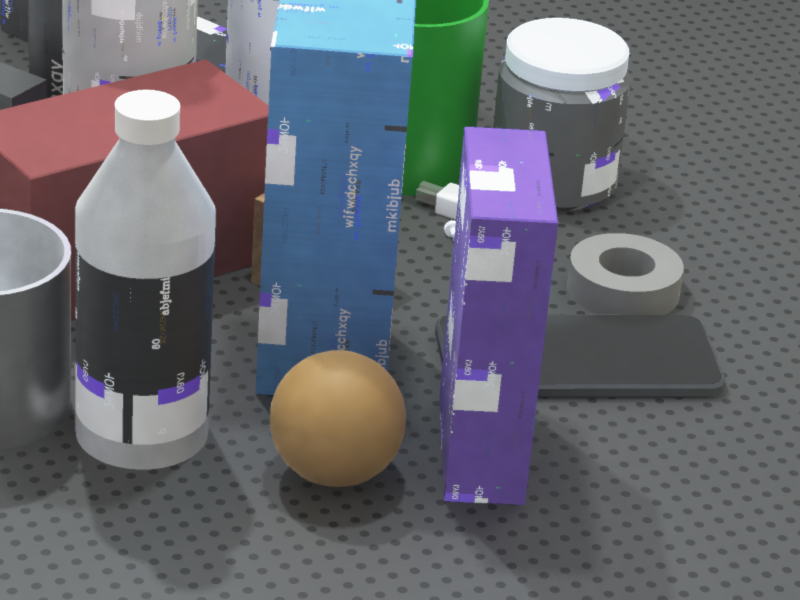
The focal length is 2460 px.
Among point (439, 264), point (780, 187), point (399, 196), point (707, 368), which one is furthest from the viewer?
point (780, 187)

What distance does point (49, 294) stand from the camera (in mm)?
1188

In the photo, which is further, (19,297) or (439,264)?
(439,264)

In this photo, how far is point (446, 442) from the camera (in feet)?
3.967

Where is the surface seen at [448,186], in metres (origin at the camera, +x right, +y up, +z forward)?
(0.029, 0.067, 1.448)

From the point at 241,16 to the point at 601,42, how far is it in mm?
212

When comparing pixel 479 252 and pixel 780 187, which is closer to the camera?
pixel 479 252

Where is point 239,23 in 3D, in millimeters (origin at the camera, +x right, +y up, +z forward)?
(-94, 161, 1431)

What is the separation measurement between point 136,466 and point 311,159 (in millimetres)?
174

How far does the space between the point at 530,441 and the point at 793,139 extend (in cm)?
45.2

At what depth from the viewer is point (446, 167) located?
4.798ft

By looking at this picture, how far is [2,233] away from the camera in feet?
4.077

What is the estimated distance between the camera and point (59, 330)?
120.8 cm

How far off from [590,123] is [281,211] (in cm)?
27.7

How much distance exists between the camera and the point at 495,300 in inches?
45.02

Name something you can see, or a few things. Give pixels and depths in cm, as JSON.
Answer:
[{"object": "jar", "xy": [568, 102], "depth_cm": 141.7}, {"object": "ball", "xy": [337, 418], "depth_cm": 116.7}]

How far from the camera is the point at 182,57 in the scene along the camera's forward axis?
138.7 centimetres

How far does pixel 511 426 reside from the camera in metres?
1.181
